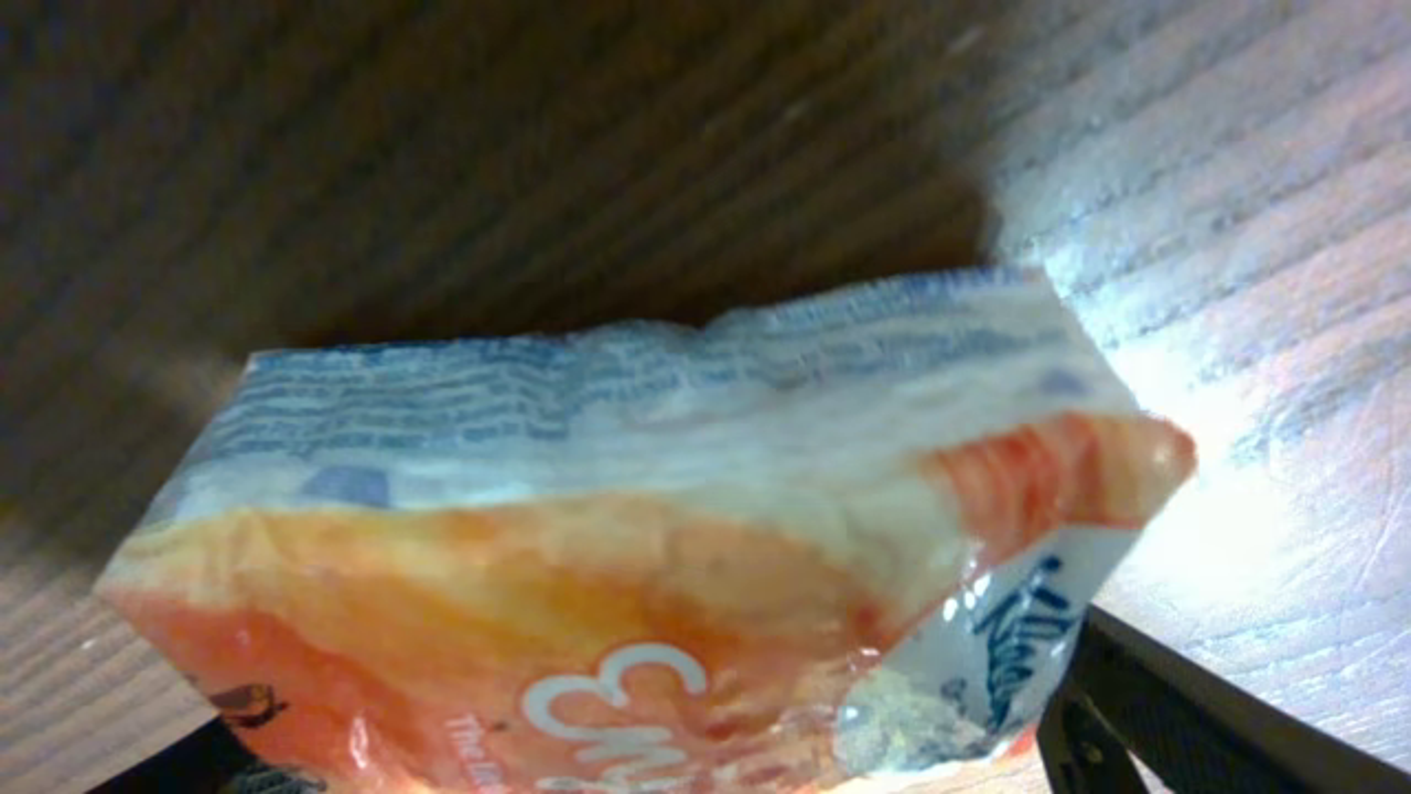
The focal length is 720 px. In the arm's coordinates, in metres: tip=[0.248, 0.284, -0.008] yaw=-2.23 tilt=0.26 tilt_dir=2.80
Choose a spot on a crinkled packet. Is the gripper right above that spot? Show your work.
Crinkled packet: at (633, 559)
Spot straight below the gripper: (694, 619)
Gap right in the picture ≈ -0.005 m
Gap up in the picture ≈ 0.048 m
Picture right, in the arm's axes = (cos(yaw), sin(yaw)) = (cos(-2.23), sin(-2.23)) = (-0.612, -0.790)
Picture up, in the arm's axes = (-sin(yaw), cos(yaw)) = (0.790, -0.612)
Move = gap right × picture right + gap up × picture up = -0.005 × (-0.612, -0.790) + 0.048 × (0.790, -0.612) = (0.041, -0.025) m
Target = tip + move = (0.248, 0.284) + (0.041, -0.025) = (0.289, 0.259) m
Distance to move = √(0.041² + (-0.025)²) = 0.048 m
Lined up (within 0.02 m)? 0.048 ≥ 0.02, so no
